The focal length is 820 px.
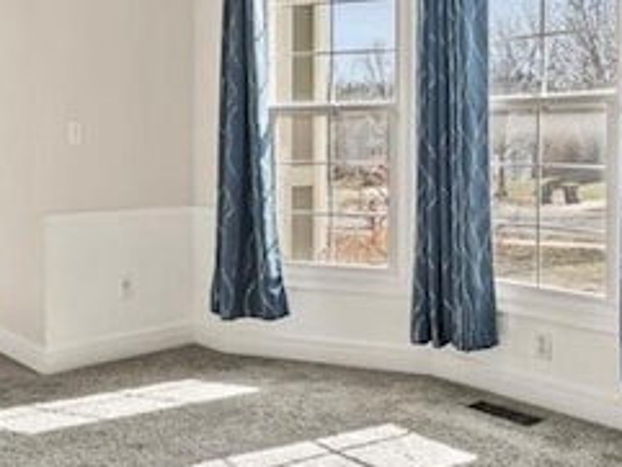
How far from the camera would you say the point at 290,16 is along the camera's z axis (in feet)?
14.0

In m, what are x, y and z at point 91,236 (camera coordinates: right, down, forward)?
(-1.13, 0.01, 4.11)

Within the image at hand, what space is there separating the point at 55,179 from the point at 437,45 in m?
1.96

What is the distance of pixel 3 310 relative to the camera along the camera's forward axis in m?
4.34

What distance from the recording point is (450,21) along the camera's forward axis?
3.60 meters

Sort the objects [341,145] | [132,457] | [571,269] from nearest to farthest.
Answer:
1. [132,457]
2. [571,269]
3. [341,145]

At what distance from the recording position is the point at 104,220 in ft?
13.6

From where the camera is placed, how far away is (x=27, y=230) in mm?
4098

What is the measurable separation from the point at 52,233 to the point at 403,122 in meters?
1.82

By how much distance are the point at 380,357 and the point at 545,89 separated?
1516mm

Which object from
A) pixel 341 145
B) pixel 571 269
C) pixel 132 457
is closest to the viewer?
pixel 132 457

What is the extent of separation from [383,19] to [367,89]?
36cm

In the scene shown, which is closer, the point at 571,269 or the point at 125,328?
the point at 571,269

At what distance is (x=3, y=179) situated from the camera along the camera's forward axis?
4256mm

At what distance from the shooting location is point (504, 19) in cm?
370

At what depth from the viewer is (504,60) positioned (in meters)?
3.73

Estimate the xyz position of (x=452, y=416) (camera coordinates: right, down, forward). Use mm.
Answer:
(557, 725, 3514)

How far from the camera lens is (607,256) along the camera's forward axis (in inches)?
135

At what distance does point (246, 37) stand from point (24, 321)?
1854 millimetres

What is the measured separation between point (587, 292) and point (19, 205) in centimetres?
273

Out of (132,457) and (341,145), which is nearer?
(132,457)

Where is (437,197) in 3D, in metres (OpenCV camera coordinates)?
(0.55, -0.18, 3.74)

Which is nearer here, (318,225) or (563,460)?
(563,460)
